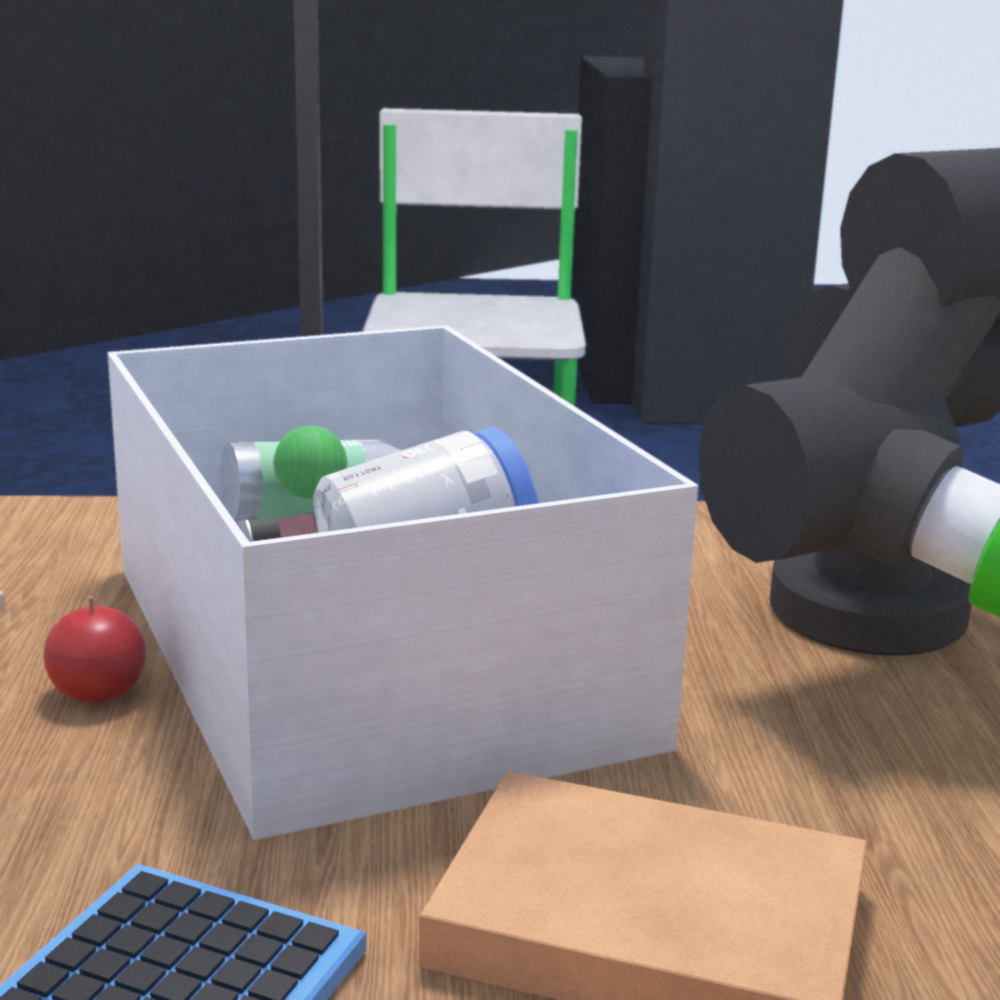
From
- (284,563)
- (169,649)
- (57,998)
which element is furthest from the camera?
(169,649)

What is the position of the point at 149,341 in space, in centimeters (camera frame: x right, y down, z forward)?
(-108.0, -48.8, 453.0)

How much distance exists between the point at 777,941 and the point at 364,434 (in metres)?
0.587

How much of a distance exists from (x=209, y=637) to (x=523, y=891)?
24.4 centimetres

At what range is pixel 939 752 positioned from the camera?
891 mm

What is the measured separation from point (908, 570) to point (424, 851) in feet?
1.397

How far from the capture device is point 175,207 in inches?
179.44

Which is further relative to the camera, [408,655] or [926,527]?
[926,527]

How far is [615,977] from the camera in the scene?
0.658 metres

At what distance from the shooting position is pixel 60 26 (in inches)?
162.83

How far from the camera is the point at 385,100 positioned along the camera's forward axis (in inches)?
197.82

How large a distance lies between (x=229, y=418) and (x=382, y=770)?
1.265 feet

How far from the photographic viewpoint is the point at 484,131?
307.8cm

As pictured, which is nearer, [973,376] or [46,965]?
[46,965]

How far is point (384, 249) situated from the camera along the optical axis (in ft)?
10.365

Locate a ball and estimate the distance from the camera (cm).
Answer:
(307,459), 90.2 cm

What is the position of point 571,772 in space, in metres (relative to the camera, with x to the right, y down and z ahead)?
(0.042, 0.159, 0.858)

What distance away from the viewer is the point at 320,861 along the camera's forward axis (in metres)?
0.769
